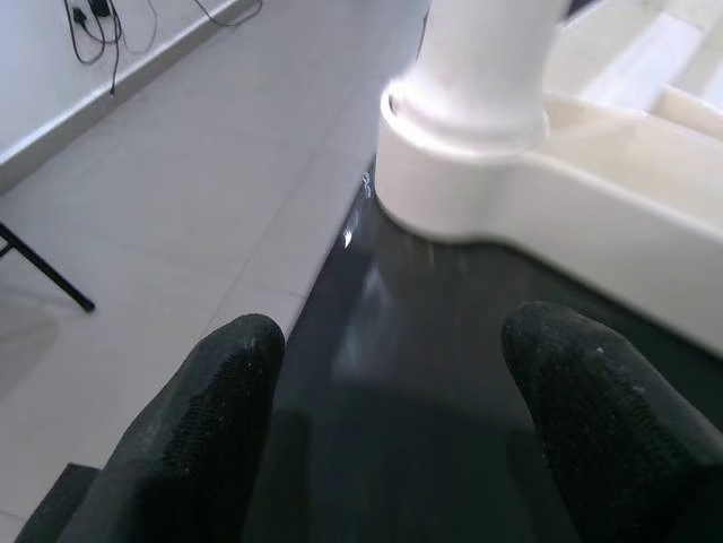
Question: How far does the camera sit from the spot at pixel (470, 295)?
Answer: 0.171 metres.

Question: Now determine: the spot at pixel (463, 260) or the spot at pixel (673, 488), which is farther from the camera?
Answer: The spot at pixel (463, 260).

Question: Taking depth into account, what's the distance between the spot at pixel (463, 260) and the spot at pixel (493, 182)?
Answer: 0.032 metres.

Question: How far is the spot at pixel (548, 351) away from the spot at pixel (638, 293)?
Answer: 0.111 metres.

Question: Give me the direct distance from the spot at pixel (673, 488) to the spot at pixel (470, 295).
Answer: 0.115 metres.

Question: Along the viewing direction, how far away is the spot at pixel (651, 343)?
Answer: 0.164 metres.

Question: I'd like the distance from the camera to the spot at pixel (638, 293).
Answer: 0.170 metres.

